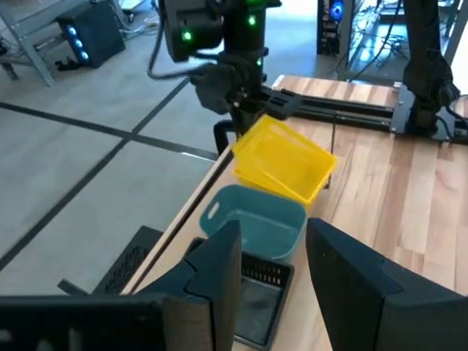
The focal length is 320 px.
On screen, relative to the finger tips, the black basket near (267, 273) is lower.
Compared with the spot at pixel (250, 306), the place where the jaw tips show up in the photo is higher.
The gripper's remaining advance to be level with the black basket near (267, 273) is 0.288 m.
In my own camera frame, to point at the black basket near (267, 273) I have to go down.
